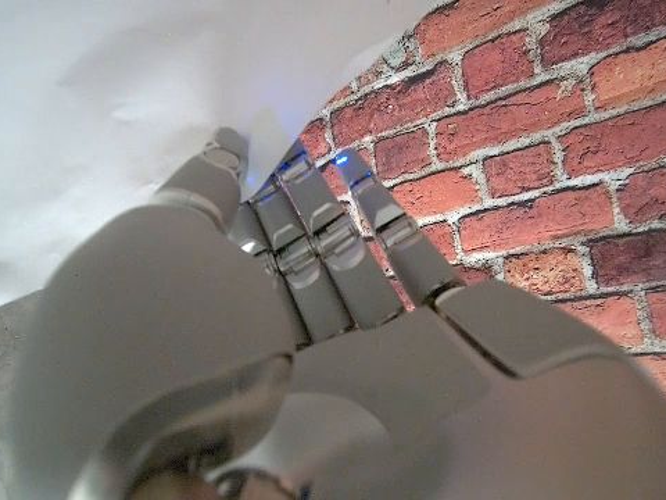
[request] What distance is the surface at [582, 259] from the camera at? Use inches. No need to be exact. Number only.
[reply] 17
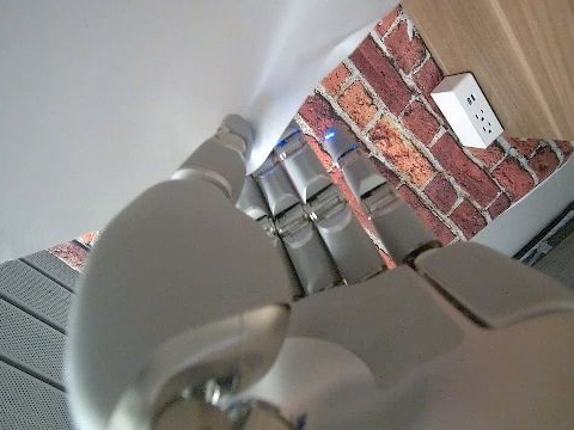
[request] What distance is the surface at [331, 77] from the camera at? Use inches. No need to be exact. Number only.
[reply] 21
